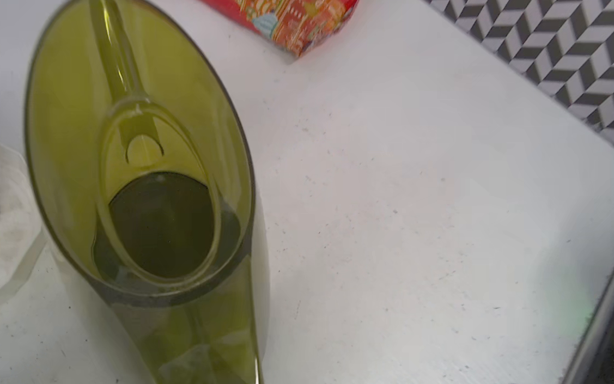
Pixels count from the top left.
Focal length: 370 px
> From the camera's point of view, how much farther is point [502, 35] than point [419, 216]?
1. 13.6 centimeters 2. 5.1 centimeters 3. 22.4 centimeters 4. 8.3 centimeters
3
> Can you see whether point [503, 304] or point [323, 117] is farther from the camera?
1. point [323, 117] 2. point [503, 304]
1
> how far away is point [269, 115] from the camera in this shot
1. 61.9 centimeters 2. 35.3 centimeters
2
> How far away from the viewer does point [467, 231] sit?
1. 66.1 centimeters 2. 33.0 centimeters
2
